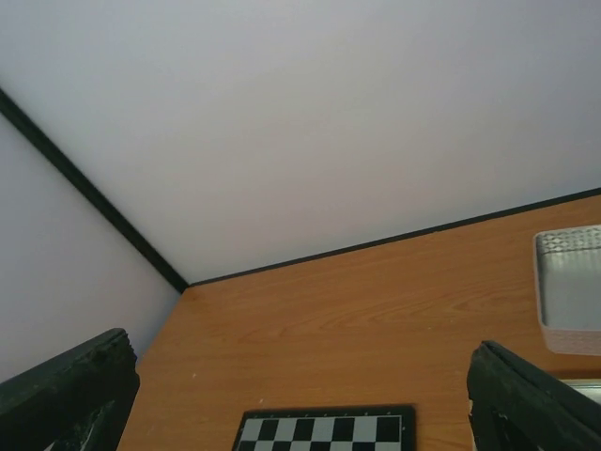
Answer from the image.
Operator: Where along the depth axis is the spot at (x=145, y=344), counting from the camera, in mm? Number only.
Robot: 990
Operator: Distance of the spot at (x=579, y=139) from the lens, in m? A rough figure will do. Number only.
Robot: 0.59
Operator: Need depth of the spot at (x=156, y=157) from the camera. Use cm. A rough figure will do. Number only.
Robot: 84
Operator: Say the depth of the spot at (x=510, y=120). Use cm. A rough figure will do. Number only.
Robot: 60
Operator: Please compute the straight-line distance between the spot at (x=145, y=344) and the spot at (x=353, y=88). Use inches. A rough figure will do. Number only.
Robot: 33
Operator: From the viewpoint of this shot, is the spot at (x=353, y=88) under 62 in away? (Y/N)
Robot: Y
